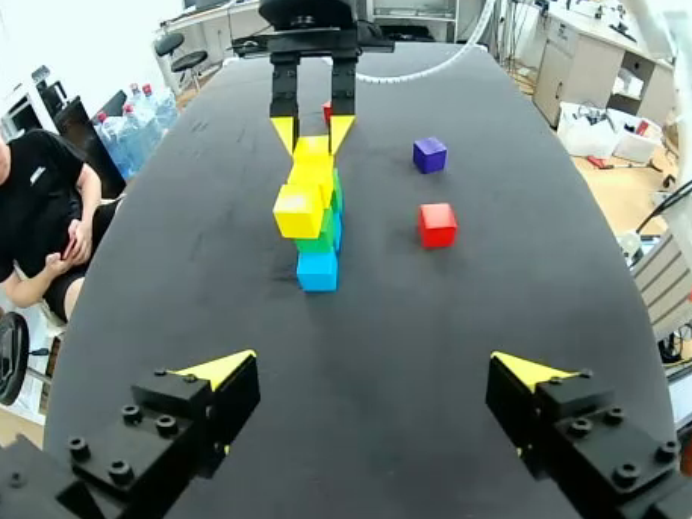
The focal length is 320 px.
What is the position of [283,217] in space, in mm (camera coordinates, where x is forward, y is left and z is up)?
(232, 46, 31)

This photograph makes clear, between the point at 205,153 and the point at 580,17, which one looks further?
the point at 580,17

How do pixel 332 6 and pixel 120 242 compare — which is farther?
pixel 120 242

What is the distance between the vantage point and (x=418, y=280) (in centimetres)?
28.7

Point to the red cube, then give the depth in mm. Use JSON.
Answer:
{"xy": [436, 224], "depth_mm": 284}

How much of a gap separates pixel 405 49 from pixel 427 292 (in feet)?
2.12

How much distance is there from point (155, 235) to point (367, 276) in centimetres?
27.6

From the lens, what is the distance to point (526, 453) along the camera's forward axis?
67mm

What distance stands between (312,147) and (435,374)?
218 mm

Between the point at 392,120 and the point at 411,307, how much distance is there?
306 millimetres

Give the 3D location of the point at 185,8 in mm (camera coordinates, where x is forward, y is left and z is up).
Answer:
(2179, 1724, 2502)

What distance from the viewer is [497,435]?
0.20 m

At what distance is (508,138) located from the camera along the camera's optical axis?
0.40 m

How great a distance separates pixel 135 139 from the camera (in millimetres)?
1511

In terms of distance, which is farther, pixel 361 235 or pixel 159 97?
pixel 159 97

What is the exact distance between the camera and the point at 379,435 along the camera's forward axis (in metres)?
0.21

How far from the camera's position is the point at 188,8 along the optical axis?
7.112 ft

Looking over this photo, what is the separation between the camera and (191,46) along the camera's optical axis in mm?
2491
